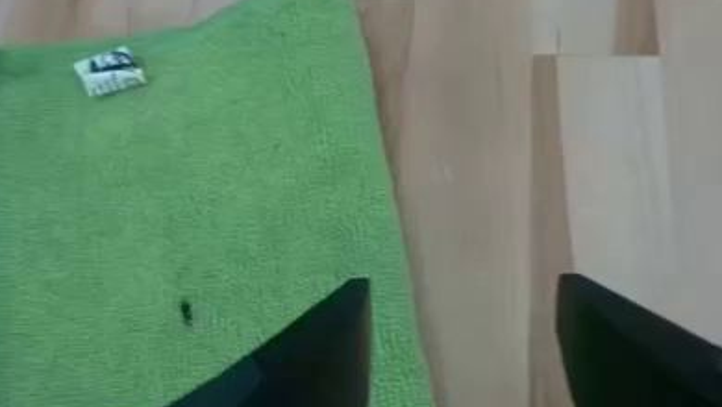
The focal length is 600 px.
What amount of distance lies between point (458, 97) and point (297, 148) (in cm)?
5.8

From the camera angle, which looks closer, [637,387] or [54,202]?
[637,387]

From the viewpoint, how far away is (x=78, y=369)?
186 millimetres

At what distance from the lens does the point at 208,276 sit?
0.622ft

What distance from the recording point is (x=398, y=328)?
173mm

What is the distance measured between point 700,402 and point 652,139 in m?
0.146

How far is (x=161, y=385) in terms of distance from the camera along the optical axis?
179mm

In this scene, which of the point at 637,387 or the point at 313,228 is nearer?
the point at 637,387

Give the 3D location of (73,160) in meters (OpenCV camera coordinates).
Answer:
(-0.100, -0.015, 0.216)

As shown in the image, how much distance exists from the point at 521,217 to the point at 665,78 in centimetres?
6.9

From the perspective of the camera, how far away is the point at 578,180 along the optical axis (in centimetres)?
18.6

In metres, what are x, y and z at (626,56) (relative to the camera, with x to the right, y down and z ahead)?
(0.091, -0.050, 0.198)

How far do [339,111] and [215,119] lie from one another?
44mm

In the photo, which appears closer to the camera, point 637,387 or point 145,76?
point 637,387

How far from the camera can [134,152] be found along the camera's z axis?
213 millimetres

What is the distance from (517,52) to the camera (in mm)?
207

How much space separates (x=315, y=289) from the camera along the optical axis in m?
0.182

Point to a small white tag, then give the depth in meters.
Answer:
(110, 73), 0.220 meters
